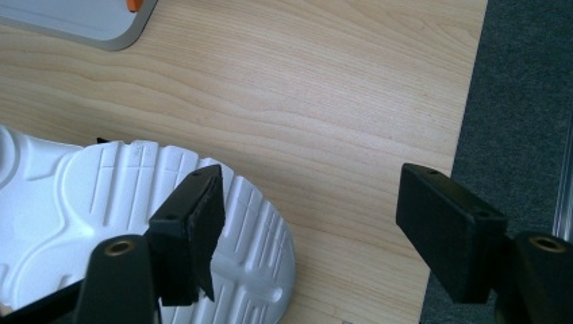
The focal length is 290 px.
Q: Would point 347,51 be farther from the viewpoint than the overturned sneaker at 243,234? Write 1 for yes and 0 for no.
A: 1
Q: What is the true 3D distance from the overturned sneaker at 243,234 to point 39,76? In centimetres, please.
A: The distance is about 22.9 cm.
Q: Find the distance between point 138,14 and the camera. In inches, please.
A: I'd say 9.2 in.
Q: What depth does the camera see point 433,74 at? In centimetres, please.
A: Close to 21.9 cm.
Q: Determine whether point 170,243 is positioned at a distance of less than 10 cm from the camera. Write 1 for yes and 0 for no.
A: 1
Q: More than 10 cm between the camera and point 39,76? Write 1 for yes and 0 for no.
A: 1
